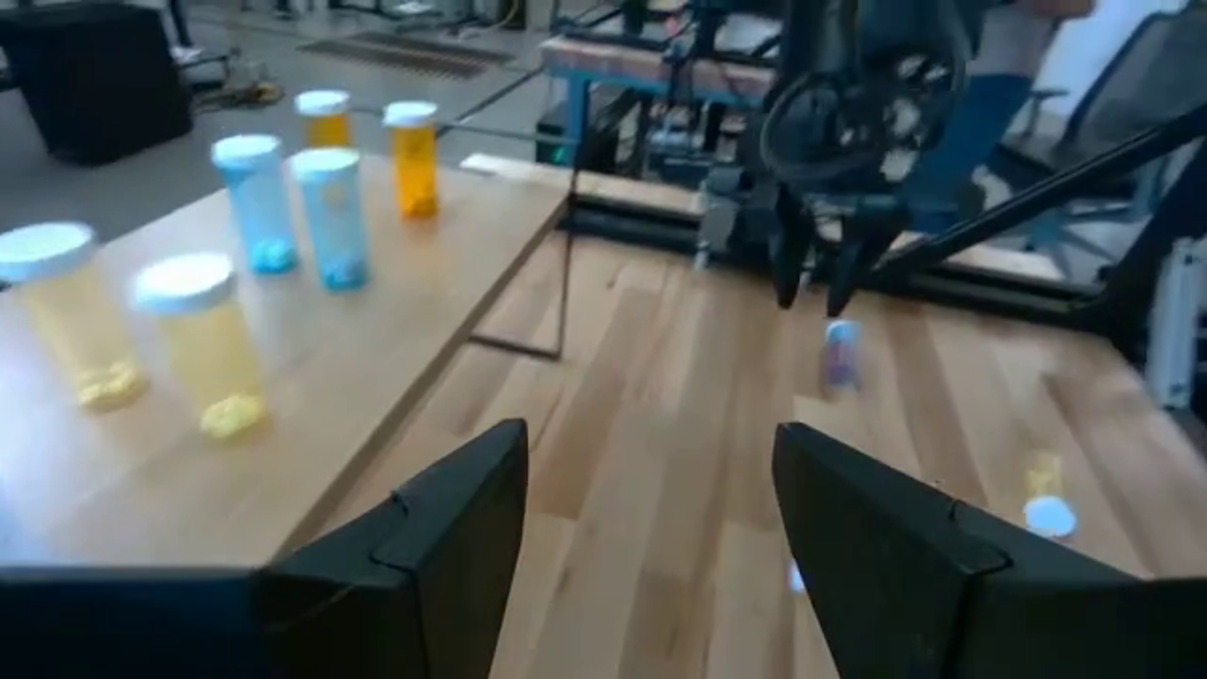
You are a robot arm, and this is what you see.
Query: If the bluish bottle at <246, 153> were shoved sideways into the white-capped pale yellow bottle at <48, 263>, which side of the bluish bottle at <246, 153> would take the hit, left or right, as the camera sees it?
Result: Left
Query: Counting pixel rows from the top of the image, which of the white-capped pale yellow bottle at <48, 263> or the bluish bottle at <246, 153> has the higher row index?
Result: The white-capped pale yellow bottle
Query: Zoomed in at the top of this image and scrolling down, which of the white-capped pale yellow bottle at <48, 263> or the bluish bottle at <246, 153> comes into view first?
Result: The bluish bottle
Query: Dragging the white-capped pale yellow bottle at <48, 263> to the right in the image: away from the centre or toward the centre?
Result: Toward the centre
